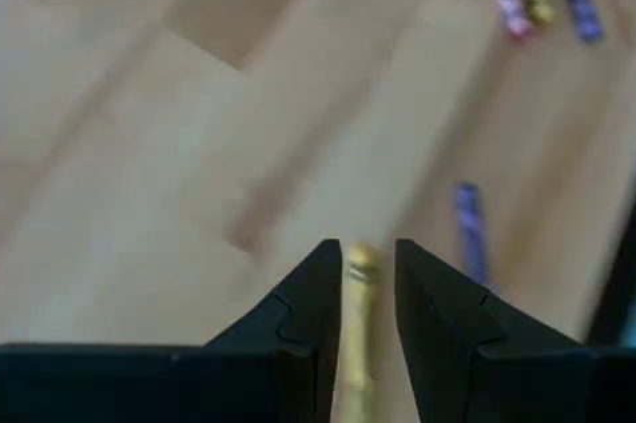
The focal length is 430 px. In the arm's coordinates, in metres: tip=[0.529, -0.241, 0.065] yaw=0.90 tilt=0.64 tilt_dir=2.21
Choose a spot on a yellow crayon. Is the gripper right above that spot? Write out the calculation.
Yellow crayon: at (361, 323)
Going straight down, the gripper lands at: (326, 276)
Error right in the picture: about 0.014 m
Error up in the picture: about -0.017 m
Picture right, in the arm's axes = (cos(yaw), sin(yaw)) = (cos(0.90), sin(0.90)) = (0.622, 0.783)
Picture up, in the arm's axes = (-sin(yaw), cos(yaw)) = (-0.783, 0.622)
Move = error right * picture right + error up * picture up = 0.014 * (0.622, 0.783) + (-0.017) * (-0.783, 0.622) = (0.022, 0.000) m
Goal = tip + move = (0.529, -0.241) + (0.022, 0.000) = (0.551, -0.241) m
Distance to move = sqrt(0.022^2 + 0.000^2) = 0.022 m
Lined up (within 0.02 m)? 0.022 >= 0.02, so no
